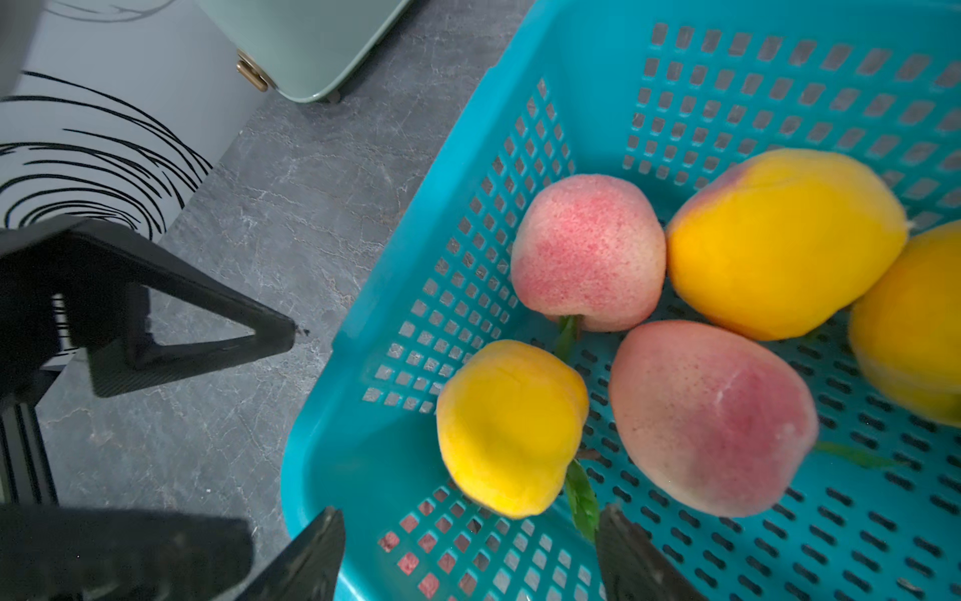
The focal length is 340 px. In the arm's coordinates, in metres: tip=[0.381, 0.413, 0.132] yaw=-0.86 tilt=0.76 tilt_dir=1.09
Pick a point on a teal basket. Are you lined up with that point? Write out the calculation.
Teal basket: pixel (648, 92)
Going straight down, the gripper lands at: (510, 457)
Offset right in the image ≈ 0.071 m
Offset up in the image ≈ 0.166 m
Image right, in the arm's axes = (cos(yaw), sin(yaw)) = (cos(-0.86), sin(-0.86)) = (0.652, -0.758)
Image up, in the arm's axes = (-sin(yaw), cos(yaw)) = (0.758, 0.652)
Move = offset right · image right + offset up · image up = 0.071 · (0.652, -0.758) + 0.166 · (0.758, 0.652) = (0.172, 0.054) m
New position = tip + move = (0.381, 0.413) + (0.172, 0.054) = (0.553, 0.467) m
Distance to move = √(0.172² + 0.054²) = 0.180 m
Lined up (within 0.02 m)? 0.180 ≥ 0.02, so no
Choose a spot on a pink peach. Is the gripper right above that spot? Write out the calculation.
Pink peach: pixel (588, 253)
Going straight down, the gripper lands at: (510, 457)
Offset right in the image ≈ 0.037 m
Offset up in the image ≈ 0.079 m
Image right, in the arm's axes = (cos(yaw), sin(yaw)) = (cos(-0.86), sin(-0.86)) = (0.652, -0.758)
Image up, in the arm's axes = (-sin(yaw), cos(yaw)) = (0.758, 0.652)
Move = offset right · image right + offset up · image up = 0.037 · (0.652, -0.758) + 0.079 · (0.758, 0.652) = (0.084, 0.023) m
New position = tip + move = (0.381, 0.413) + (0.084, 0.023) = (0.465, 0.436) m
Distance to move = √(0.084² + 0.023²) = 0.087 m
Lined up (within 0.02 m)? 0.087 ≥ 0.02, so no
